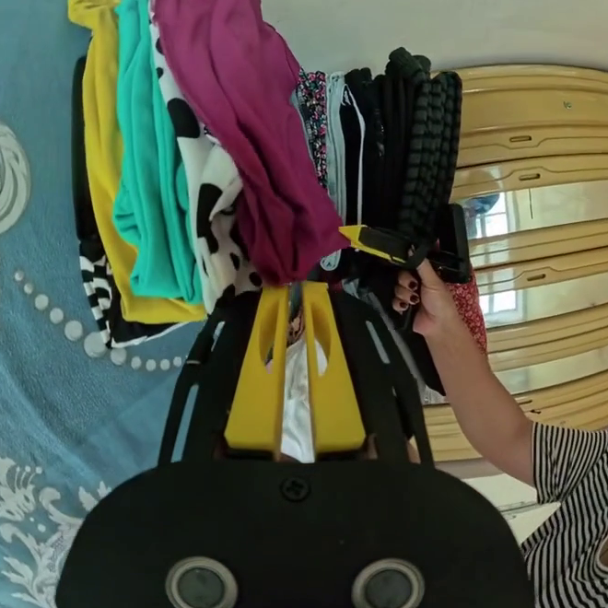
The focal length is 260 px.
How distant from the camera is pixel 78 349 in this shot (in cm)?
15.6

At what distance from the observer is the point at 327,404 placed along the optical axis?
72 millimetres

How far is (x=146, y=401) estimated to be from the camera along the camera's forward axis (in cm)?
21.1

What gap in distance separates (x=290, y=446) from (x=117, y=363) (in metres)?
0.269

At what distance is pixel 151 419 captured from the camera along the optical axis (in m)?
0.212

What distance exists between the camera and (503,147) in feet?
1.926

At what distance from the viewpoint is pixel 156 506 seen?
0.041 metres

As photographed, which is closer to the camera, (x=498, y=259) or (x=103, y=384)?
(x=103, y=384)

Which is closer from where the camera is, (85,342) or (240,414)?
(240,414)

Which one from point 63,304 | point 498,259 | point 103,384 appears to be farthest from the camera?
point 498,259

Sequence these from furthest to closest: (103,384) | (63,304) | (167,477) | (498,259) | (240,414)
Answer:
(498,259)
(103,384)
(63,304)
(240,414)
(167,477)

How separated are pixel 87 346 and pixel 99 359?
1.7 centimetres

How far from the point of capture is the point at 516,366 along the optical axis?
890 millimetres

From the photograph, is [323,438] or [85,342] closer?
[323,438]

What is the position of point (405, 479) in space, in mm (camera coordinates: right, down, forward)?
(23, 40, 49)

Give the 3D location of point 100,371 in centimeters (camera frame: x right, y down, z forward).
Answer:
(-17.3, 6.0, 17.5)

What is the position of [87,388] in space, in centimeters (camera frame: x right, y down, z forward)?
(-17.7, 7.2, 16.1)

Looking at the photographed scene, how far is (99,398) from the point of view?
0.168m

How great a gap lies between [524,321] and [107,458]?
4.099ft

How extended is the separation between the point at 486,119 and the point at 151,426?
1.080 metres

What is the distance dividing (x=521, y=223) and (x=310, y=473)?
102.9cm

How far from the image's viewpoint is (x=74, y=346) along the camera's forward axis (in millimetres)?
152

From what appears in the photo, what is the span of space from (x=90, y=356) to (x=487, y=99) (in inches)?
43.34
